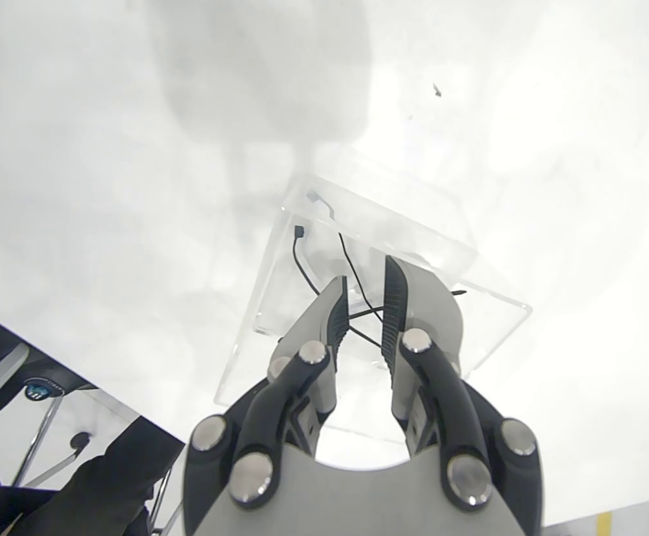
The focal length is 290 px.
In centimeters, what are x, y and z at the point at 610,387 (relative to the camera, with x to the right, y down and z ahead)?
(19.6, 8.2, 16.9)

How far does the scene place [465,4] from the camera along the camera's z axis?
8.9 centimetres

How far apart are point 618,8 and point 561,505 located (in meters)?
0.394

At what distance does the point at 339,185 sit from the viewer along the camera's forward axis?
4.78 inches

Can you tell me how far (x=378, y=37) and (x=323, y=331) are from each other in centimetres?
9.9

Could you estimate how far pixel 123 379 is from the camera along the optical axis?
188 mm

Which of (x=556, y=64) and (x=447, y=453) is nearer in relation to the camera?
(x=447, y=453)

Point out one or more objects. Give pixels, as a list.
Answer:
- clear plastic tray (278, 244)

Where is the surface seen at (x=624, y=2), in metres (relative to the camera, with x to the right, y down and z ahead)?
(0.099, -0.088, 0.083)

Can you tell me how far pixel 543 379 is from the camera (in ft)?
0.557

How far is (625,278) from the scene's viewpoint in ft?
0.426

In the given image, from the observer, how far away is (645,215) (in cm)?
11.4

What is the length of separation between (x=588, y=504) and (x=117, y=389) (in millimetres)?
430

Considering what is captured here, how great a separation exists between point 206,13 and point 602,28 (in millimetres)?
131

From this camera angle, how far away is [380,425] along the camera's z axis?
7.92 inches

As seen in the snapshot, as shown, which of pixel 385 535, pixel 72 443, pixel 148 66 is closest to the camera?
pixel 385 535

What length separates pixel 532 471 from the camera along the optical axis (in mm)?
56

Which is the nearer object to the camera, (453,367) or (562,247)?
(453,367)
